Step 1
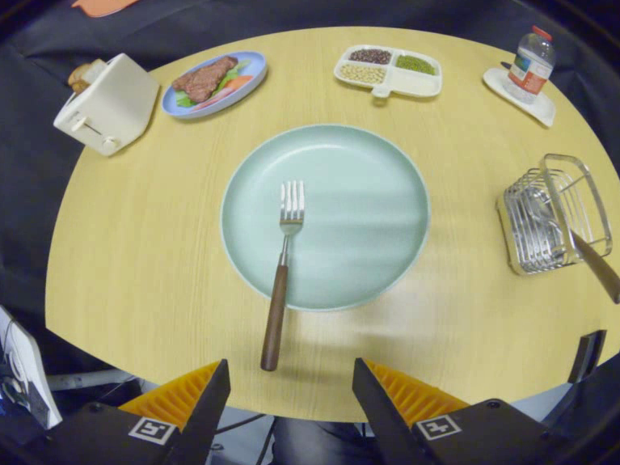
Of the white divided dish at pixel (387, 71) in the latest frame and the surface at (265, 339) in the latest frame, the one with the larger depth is the white divided dish at pixel (387, 71) in the latest frame.
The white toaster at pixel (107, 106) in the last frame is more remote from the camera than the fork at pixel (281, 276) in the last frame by 5.0 centimetres.
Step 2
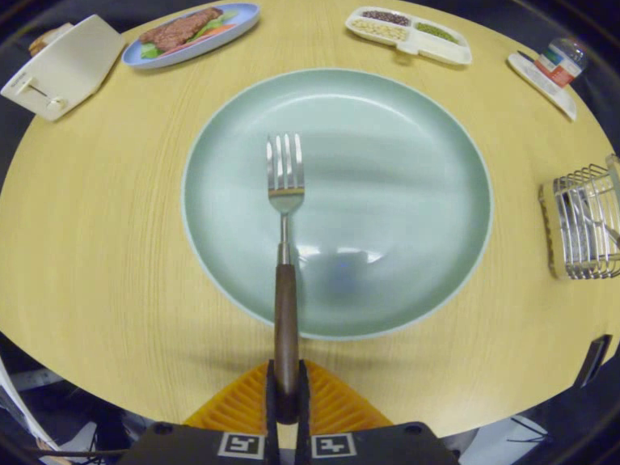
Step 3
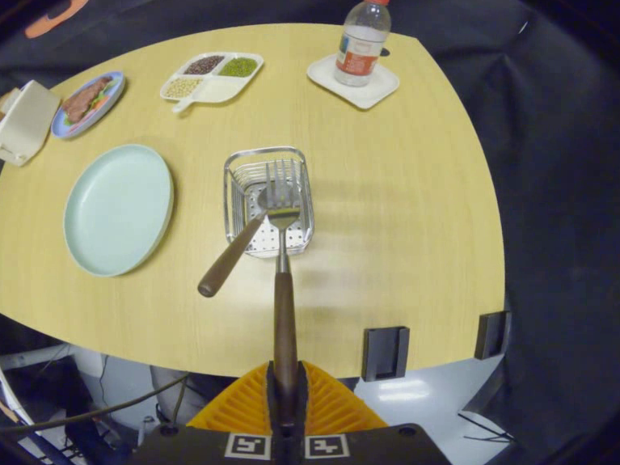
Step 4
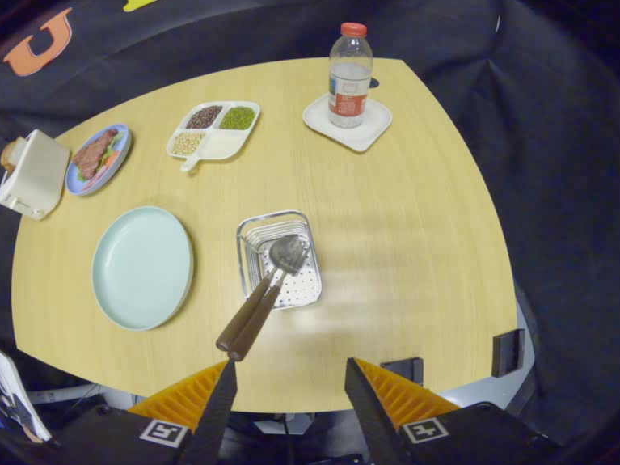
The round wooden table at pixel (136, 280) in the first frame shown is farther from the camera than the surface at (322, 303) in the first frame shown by 5.8 centimetres.
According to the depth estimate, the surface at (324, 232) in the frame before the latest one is 31.3 centimetres from the camera.
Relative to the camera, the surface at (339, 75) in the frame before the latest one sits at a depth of 33.9 centimetres.
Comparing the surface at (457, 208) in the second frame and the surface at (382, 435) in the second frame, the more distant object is the surface at (457, 208) in the second frame.
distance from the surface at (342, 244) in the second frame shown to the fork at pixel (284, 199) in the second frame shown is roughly 5.1 centimetres
